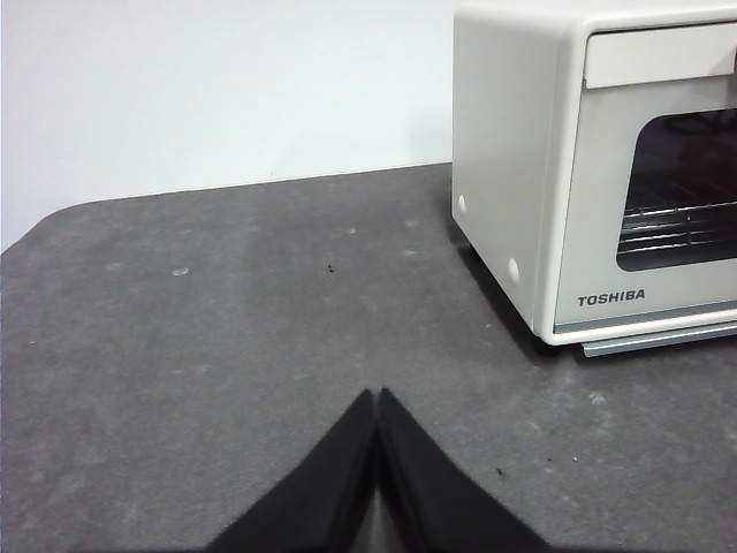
| planar end effector move to the oven at <542, 173> | right: 3.5 inches, up: 1.0 inches |
| fingers to the oven at <542, 173> forward along the approach axis | 7.1 inches |
